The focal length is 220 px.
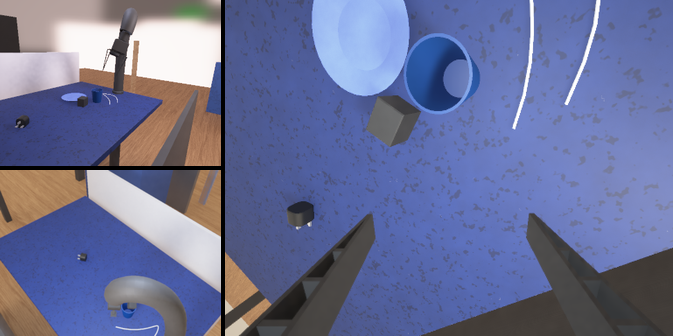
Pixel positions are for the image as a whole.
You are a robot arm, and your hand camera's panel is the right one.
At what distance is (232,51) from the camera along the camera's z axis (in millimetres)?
422

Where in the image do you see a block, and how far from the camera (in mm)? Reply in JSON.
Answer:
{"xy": [392, 120], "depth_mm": 287}

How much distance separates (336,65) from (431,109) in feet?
0.675

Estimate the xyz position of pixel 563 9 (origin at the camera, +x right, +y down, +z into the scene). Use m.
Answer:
(0.119, -0.165, 0.230)

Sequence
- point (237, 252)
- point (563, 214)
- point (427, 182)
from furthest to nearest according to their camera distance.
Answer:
point (237, 252), point (427, 182), point (563, 214)

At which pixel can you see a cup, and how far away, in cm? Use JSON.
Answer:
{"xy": [440, 74], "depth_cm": 28.2}

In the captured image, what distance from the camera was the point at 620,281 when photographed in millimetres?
478

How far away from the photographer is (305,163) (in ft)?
1.474

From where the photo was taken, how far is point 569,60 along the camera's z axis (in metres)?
0.242

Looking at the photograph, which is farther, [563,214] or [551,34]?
[563,214]

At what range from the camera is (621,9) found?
214 millimetres

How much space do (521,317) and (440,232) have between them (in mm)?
411

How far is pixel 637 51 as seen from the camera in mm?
220

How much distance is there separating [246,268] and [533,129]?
0.955 m

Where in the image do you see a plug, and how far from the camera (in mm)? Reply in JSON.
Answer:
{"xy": [300, 213], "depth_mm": 450}

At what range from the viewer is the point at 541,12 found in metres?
0.237

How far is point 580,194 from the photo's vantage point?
28.2cm

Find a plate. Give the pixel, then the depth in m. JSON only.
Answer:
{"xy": [360, 42], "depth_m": 0.318}

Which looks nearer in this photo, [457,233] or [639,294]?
[457,233]

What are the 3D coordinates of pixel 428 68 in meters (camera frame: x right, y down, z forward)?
(-0.024, -0.116, 0.258)

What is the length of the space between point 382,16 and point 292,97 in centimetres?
23.6
